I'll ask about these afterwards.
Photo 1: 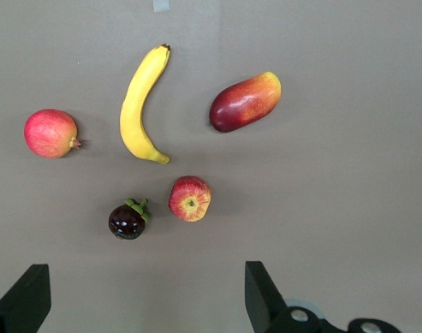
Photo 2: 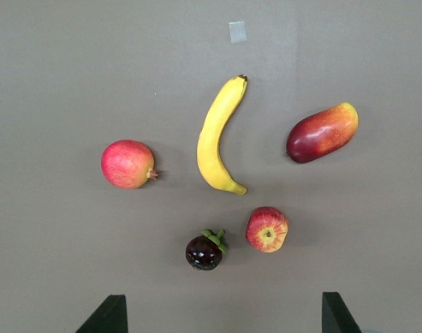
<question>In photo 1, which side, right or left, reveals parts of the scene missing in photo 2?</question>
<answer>right</answer>
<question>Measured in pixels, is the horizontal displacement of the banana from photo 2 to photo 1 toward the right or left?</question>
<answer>left</answer>
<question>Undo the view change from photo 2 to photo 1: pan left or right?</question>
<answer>left</answer>
